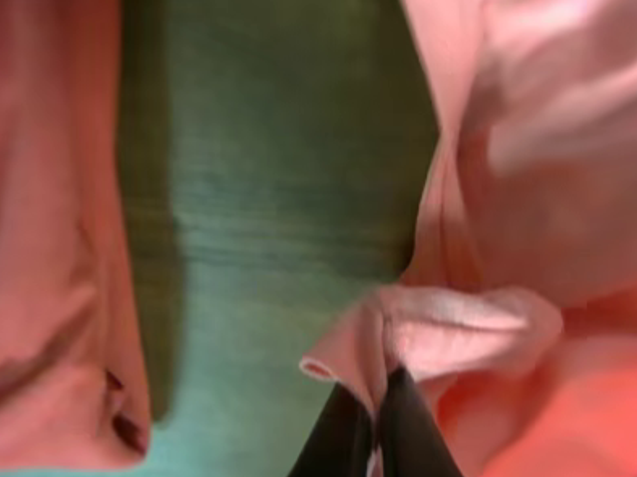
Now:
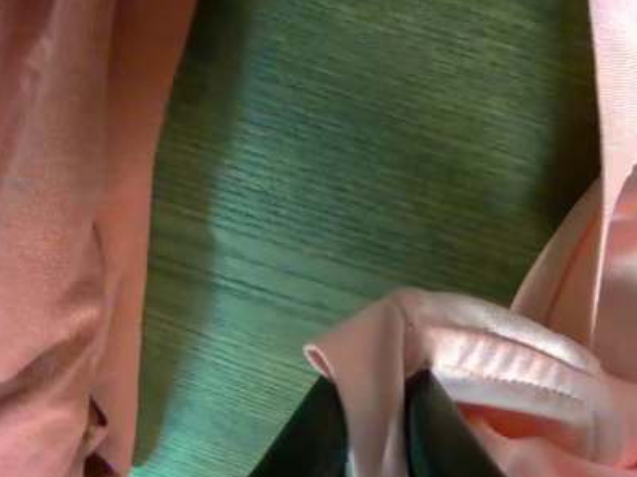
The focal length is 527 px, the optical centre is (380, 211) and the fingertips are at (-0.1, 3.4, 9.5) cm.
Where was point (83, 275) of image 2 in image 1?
[77, 262]
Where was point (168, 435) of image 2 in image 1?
[177, 392]
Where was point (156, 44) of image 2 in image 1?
[95, 75]
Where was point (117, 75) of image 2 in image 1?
[71, 103]
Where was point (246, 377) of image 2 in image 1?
[229, 328]
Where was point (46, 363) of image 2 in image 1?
[63, 336]
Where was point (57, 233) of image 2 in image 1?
[52, 236]
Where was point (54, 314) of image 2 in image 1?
[61, 296]
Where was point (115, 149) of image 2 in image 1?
[82, 162]
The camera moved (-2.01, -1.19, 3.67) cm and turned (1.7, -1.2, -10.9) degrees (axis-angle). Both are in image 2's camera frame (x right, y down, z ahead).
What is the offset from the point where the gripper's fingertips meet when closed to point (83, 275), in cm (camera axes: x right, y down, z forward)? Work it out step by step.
In image 1: (77, 262)
Lens distortion: small
Without the rotation = (77, 262) rotated by (-1.7, 1.2, 10.9) degrees = (85, 220)
Parallax in y = 220 - 275 = -55 px
Pixels from centre = 220 - 211 = 9 px
Depth = (focal length * move down - pixels from centre * move ahead) / parallax = (527 * (-1.19) - 9 * 3.67) / (-55) = (-627.13 - 33.03) / (-55) = -660.16 / (-55) = 12.0 cm
Right of the camera = (x - centre x) * depth / focal length = (83 - 380) * 12.0 / 527 = -6.8 cm
Down from the camera = (y - centre y) * depth / focal length = (275 - 211) * 12.0 / 527 = 1.5 cm
From the fingertips = (right, down, depth) - fingertips = (-6.8, 1.5, 12.0) - (-0.1, 3.4, 9.5) = (-6.7, -1.9, 2.5) cm
Is that point where the fingertips would close? no
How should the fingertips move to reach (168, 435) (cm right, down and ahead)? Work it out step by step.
In image 1: (177, 392)
Lens distortion: small
Without the rotation = (177, 392) rotated by (-1.7, 1.2, 10.9) degrees = (156, 367)
Parallax in y = 367 - 435 = -68 px
Pixels from centre = 367 - 211 = 156 px
Depth = (focal length * move down - pixels from centre * move ahead) / parallax = (527 * (-1.19) - 156 * 3.67) / (-68) = (-627.13 - 572.52) / (-68) = -1199.65 / (-68) = 17.6 cm
Right of the camera: about -7.2 cm
Down from the camera: about 7.6 cm
From the fingertips = (right, down, depth) - fingertips = (-7.2, 7.6, 17.6) - (-0.1, 3.4, 9.5) = (-7.1, 4.2, 8.1) cm
Is that point where the fingertips would close? no
